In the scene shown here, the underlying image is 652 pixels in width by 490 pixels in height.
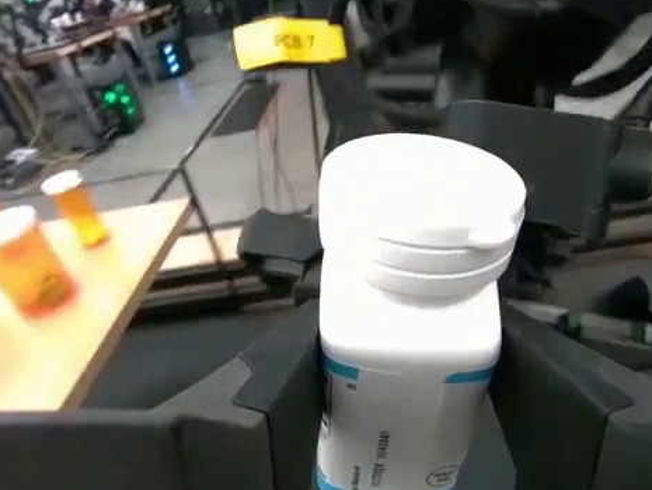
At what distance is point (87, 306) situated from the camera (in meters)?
0.330

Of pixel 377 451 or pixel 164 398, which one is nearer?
pixel 377 451

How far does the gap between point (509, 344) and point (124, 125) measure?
4697mm

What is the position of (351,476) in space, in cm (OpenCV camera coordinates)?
(0.6, 5.3, 10.2)

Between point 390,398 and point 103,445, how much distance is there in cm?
6.0

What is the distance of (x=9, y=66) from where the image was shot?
12.646 ft

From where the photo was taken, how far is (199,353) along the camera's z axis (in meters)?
0.482

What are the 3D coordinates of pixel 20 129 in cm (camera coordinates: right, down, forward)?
(-253.2, -95.7, 394.9)

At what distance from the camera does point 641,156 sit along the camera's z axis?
0.119 m

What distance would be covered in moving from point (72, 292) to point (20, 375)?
0.077 m

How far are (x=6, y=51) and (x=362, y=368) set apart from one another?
15.791 ft

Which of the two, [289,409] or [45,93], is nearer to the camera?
[289,409]

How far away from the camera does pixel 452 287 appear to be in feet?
0.252

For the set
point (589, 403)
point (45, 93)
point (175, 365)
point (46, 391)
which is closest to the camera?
point (589, 403)

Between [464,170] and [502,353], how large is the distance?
3.7 cm

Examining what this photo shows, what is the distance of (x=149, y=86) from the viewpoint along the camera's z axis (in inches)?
211.52

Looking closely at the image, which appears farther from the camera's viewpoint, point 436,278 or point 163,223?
point 163,223

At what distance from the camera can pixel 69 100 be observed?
4120 millimetres

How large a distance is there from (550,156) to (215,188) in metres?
2.910

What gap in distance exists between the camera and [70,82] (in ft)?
13.393

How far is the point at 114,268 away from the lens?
0.367 meters

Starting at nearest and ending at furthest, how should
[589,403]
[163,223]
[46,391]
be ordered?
1. [589,403]
2. [46,391]
3. [163,223]

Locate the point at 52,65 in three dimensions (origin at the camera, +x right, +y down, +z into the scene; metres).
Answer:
(-2.336, -1.541, 4.057)
